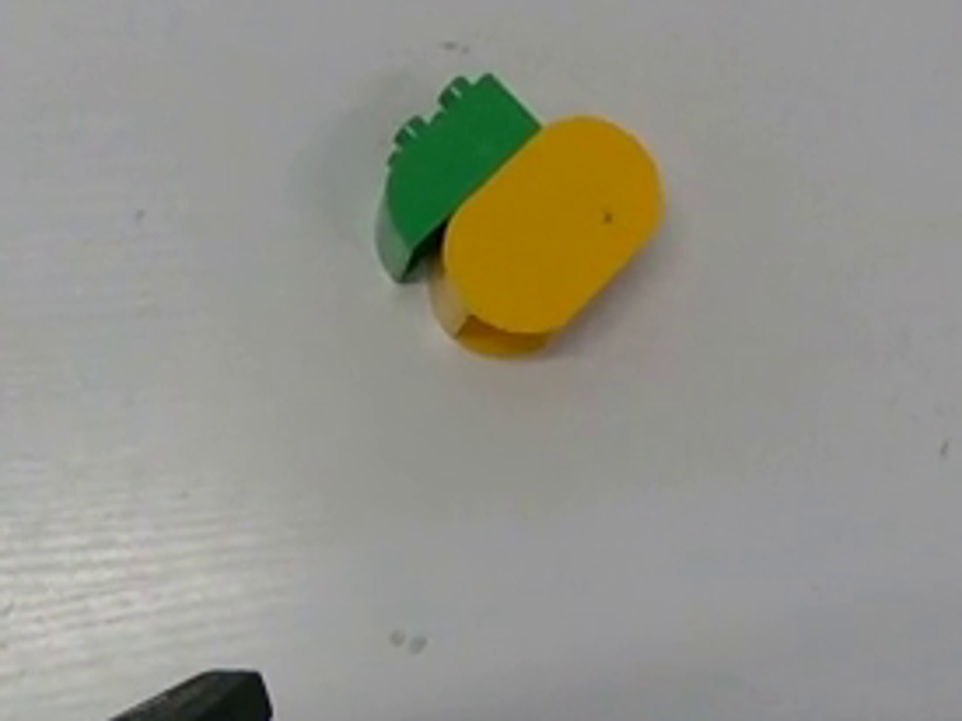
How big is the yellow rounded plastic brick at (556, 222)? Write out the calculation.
True size ≈ 6.7 cm
Opposite edges: (447, 332), (635, 144)
Apparent size = √((635 − 447)² + (332 − 144)²) = 266 px
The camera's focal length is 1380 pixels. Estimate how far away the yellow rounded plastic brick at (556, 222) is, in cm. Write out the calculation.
Depth = focal length × true size / apparent size = 1380 × 6.7 / 266 = 34.8 cm
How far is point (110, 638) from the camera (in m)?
0.332
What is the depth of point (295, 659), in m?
0.345
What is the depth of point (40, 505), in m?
0.330
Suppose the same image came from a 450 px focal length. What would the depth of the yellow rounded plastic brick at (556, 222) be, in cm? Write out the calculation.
Depth = focal length × true size / apparent size = 450 × 6.7 / 266 = 11.3 cm
